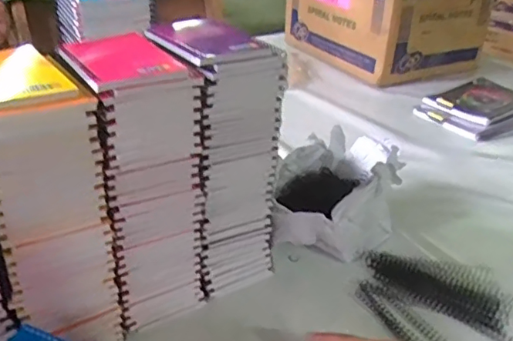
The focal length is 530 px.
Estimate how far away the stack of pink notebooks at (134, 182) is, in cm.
55.4
